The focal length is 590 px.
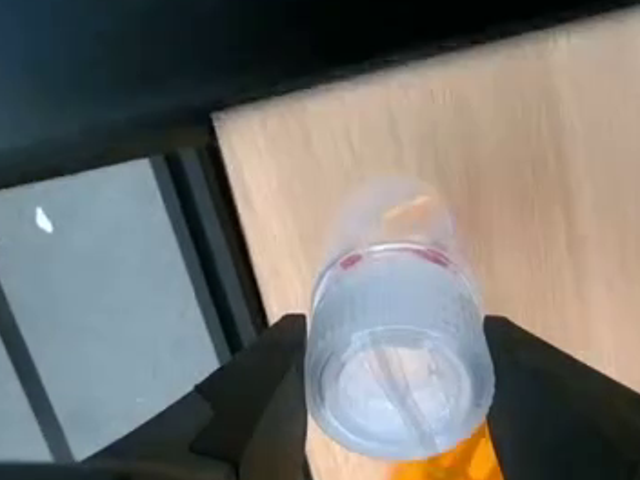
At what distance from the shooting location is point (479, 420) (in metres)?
0.09

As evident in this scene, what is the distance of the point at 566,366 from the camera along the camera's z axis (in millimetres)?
82

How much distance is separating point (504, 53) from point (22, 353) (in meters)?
1.54

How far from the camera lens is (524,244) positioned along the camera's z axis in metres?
0.14

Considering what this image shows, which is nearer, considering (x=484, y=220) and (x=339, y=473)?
(x=484, y=220)

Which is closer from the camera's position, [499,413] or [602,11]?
[499,413]

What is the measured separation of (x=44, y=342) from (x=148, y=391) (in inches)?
11.05

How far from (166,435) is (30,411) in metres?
1.64

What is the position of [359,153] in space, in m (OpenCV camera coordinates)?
(0.010, -0.022, 0.150)

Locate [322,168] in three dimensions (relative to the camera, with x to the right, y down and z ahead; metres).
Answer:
(0.001, -0.019, 0.154)

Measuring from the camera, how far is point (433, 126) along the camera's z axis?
0.14m

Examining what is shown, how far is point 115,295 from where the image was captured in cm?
129.6

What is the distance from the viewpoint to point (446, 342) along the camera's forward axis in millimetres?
89

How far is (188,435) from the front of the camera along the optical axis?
0.212ft

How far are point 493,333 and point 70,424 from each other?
156.2 centimetres

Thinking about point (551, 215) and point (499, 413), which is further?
point (551, 215)

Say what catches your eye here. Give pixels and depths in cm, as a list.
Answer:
- bottle (399,351): 9.0 cm

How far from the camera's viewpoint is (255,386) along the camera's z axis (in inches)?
3.03
